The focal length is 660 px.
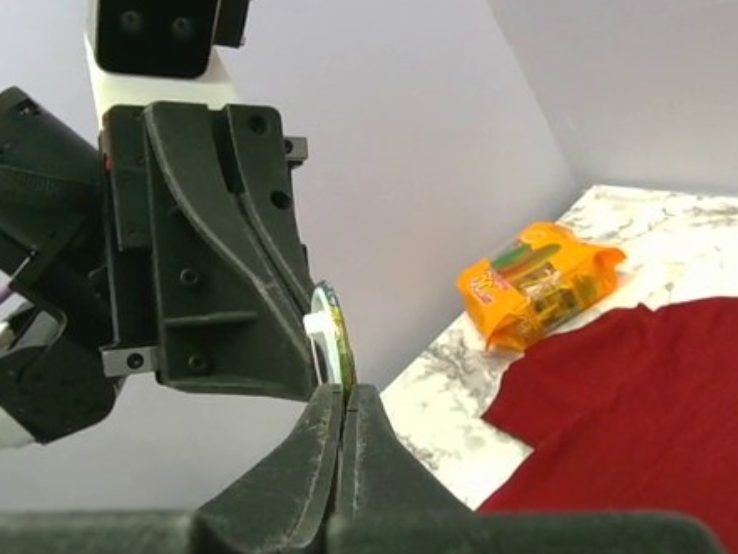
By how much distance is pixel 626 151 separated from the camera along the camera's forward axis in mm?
891

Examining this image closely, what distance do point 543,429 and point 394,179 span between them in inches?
15.13

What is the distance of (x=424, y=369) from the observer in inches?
34.16

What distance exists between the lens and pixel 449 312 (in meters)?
0.952

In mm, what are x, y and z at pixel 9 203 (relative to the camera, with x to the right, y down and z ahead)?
(-154, -31, 284)

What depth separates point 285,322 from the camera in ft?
0.613

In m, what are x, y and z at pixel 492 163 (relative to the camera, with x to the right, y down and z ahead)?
(0.176, -0.161, 0.944)

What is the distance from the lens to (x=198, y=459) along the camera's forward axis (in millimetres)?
821

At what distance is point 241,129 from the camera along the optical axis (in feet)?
0.790

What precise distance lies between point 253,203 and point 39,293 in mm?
148

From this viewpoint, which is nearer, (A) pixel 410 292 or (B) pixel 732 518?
(B) pixel 732 518

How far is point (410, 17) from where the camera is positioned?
2.791 feet

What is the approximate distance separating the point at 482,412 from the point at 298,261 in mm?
573

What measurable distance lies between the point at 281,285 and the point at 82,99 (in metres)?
0.602

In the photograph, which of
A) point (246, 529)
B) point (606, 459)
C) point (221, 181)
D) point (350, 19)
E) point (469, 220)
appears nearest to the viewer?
point (246, 529)

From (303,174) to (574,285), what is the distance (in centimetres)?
35.2

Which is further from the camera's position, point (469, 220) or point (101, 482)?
point (469, 220)

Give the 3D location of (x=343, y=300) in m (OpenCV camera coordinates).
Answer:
(-0.033, 0.032, 0.874)

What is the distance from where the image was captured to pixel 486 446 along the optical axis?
69.5cm

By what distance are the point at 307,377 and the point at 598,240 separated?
2.522ft

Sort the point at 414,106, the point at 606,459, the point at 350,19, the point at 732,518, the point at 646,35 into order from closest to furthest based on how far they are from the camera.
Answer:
the point at 732,518 → the point at 606,459 → the point at 646,35 → the point at 350,19 → the point at 414,106

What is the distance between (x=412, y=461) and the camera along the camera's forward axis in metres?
0.097
